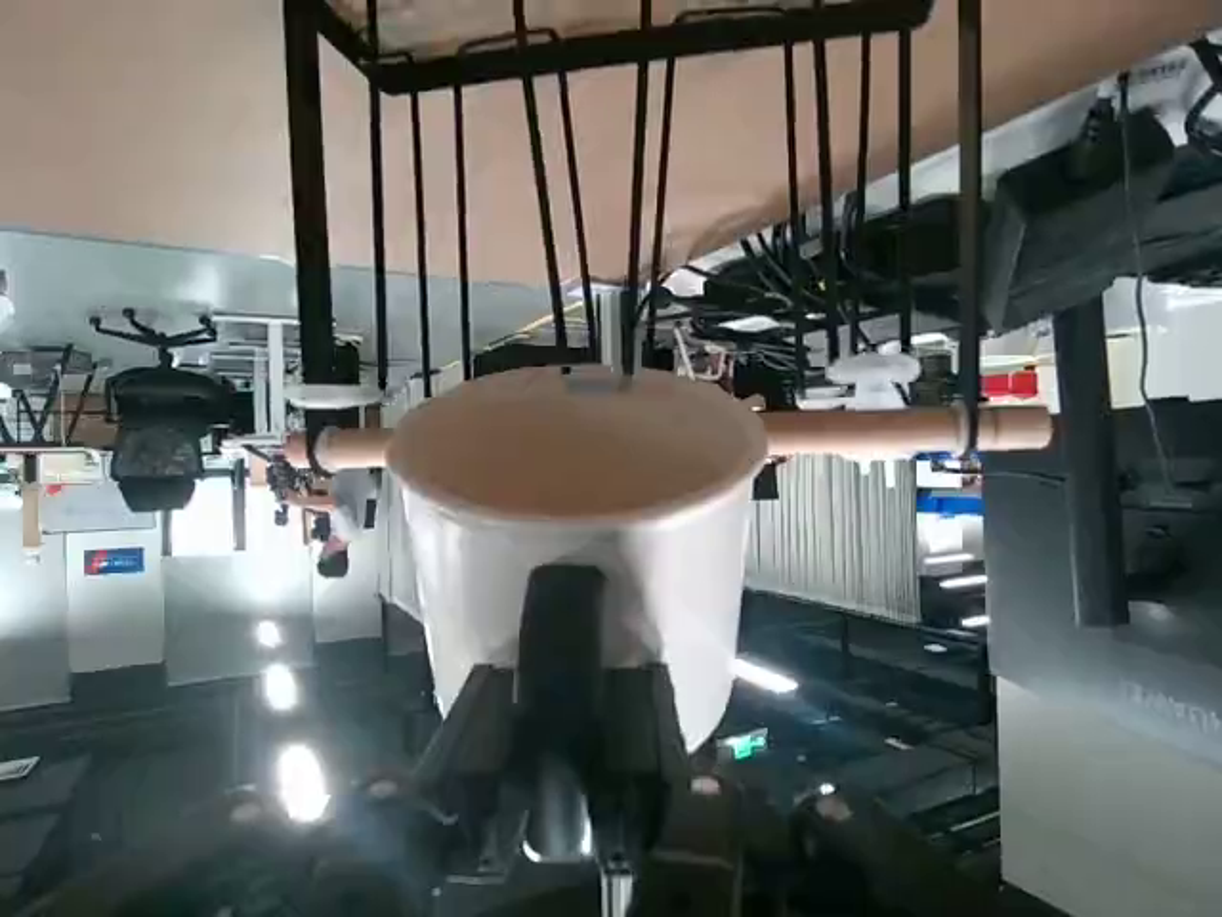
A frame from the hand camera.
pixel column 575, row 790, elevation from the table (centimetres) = 24
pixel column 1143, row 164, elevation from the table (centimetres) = 2
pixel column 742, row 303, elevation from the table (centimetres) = 3
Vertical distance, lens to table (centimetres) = 19
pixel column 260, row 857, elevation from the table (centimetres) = 24
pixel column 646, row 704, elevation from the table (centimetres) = 23
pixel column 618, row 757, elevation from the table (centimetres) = 23
